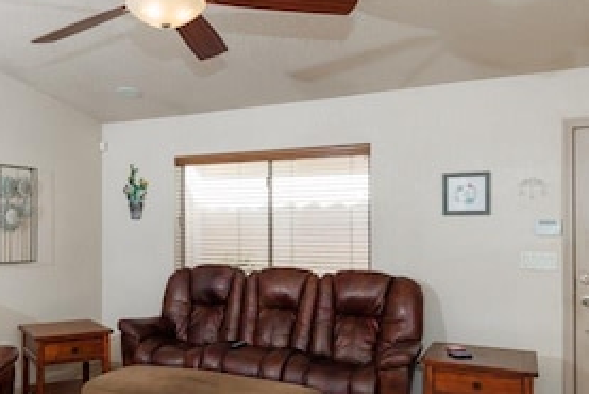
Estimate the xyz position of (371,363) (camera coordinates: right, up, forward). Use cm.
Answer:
(50, -116, 404)

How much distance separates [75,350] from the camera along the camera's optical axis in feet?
13.6

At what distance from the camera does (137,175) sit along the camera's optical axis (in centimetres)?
548

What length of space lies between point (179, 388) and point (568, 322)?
2701 mm

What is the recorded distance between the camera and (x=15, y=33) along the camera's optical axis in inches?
147

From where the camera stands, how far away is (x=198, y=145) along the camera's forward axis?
534cm

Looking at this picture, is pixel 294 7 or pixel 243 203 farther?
pixel 243 203

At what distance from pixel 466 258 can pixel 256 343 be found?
5.50 ft

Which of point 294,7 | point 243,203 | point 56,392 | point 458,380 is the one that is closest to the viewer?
point 294,7

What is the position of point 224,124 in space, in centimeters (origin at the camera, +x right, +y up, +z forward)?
(-68, 64, 528)

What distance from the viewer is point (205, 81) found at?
4.55 meters

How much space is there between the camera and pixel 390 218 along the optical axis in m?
4.73

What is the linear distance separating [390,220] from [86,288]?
2878 mm

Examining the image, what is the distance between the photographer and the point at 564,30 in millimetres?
3733

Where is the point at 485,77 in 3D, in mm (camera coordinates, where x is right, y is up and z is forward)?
(1295, 814, 4515)

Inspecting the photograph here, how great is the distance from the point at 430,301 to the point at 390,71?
1719 millimetres

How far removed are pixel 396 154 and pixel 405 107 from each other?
36cm

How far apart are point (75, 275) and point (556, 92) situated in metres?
4.12

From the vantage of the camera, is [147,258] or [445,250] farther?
[147,258]

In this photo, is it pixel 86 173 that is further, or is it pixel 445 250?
pixel 86 173

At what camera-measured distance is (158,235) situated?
5409mm

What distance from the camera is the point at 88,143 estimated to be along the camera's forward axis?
540 centimetres

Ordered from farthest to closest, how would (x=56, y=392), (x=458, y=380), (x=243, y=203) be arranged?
(x=243, y=203)
(x=56, y=392)
(x=458, y=380)
